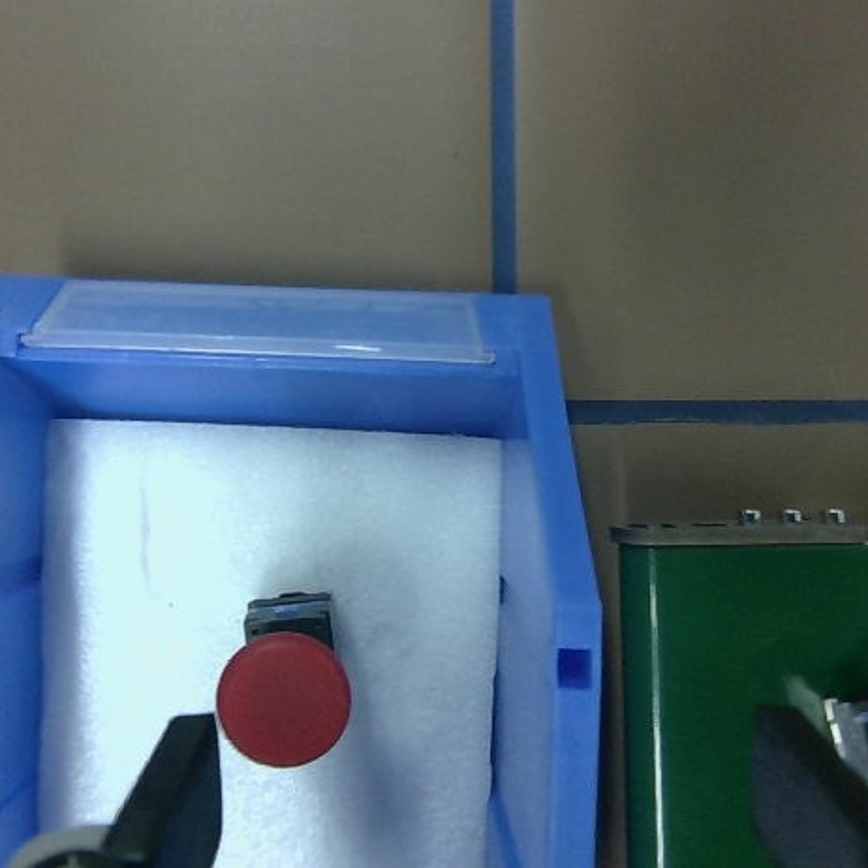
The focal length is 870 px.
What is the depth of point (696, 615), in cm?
28.7
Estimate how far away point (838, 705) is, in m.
0.27
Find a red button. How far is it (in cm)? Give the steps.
Pixel: (282, 688)
Opposite edges: (217, 698), (350, 698)
Size in pixels = 350 - 217 = 133 px
Physical size ≈ 3.8 cm
Depth = focal length · physical size / size in pixels = 870 · 3.8 / 133 = 24.9 cm
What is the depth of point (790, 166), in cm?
36.1
